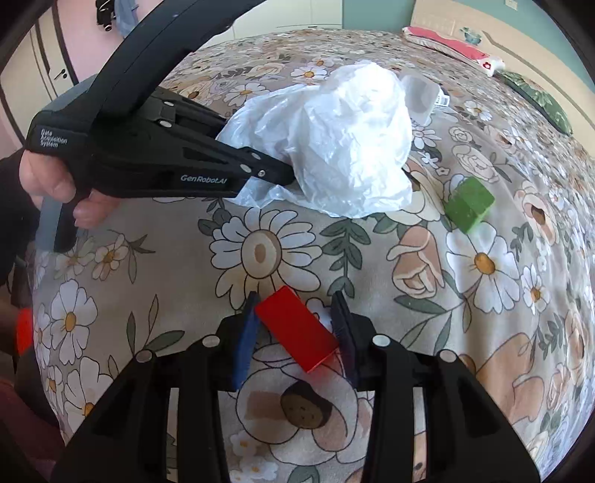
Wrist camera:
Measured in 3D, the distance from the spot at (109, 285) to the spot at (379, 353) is 174 mm.
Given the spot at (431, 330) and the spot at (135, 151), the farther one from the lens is the spot at (431, 330).
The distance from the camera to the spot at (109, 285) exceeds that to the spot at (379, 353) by 55 mm.
